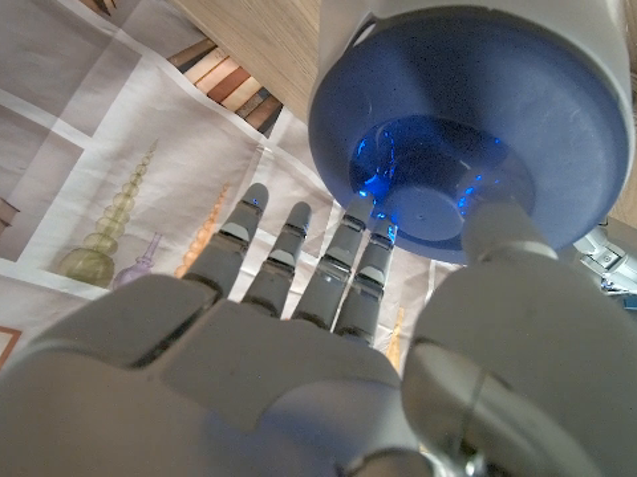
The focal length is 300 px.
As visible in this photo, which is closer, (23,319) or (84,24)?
(23,319)

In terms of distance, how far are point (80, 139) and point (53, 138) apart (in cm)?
2.5

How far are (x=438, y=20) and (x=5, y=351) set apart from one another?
1.632 feet

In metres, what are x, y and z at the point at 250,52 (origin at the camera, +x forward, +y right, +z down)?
(0.493, -0.109, -0.277)

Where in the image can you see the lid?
[483, 119]

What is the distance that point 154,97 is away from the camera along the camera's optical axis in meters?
0.45

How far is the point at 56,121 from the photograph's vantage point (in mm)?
384

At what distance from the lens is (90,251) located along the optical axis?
0.40m

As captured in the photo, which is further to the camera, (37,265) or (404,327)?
(404,327)

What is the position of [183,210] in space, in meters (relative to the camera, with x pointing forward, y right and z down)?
(0.462, -0.204, -0.039)

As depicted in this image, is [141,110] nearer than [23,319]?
No

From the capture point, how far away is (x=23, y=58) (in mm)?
374

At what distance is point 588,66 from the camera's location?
3.40 inches

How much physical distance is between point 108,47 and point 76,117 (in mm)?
102

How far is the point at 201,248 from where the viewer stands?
0.47 metres

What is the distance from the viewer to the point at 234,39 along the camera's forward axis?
48.0 cm

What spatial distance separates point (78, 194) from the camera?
1.301ft

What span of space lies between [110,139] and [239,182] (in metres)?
0.18
